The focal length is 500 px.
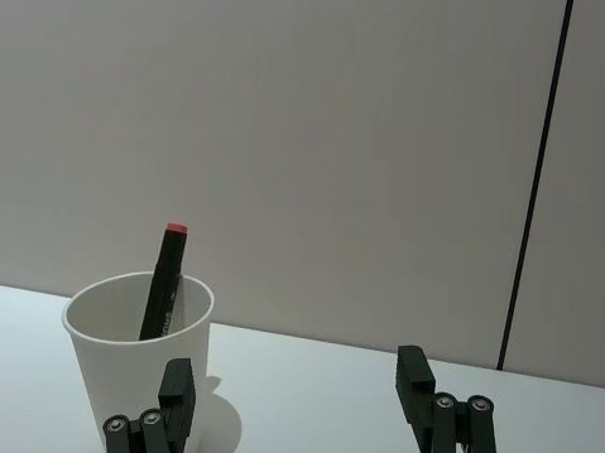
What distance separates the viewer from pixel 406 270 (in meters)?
0.421

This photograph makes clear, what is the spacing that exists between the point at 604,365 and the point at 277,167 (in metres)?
0.309

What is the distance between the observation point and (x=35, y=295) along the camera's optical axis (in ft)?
1.703

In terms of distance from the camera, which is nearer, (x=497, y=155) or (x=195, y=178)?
(x=497, y=155)

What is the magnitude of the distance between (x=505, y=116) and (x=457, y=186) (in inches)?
2.37

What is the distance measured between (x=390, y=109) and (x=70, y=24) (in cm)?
28.3

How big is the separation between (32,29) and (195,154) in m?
0.184

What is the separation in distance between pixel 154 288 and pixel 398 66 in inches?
9.17

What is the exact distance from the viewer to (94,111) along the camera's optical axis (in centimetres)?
44.2

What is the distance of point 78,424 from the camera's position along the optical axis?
1.180 ft

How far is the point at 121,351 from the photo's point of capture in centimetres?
25.8

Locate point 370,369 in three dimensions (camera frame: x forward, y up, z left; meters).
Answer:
(0.422, -0.120, -0.057)

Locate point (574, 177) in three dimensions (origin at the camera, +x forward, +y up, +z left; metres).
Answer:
(0.361, 0.035, -0.194)

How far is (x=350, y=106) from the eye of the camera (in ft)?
1.260

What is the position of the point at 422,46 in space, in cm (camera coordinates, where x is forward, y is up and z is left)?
(35.6, 12.9, -8.5)

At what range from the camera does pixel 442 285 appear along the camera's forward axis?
0.417 m

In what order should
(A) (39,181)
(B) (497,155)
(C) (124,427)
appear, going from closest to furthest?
(C) (124,427) → (B) (497,155) → (A) (39,181)

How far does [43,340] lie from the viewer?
1.476 feet

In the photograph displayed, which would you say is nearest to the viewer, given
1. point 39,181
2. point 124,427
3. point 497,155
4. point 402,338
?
point 124,427

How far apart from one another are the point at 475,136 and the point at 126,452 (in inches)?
12.64

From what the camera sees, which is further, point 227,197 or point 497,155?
point 227,197

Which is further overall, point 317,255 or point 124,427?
point 317,255

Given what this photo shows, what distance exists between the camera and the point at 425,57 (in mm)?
358
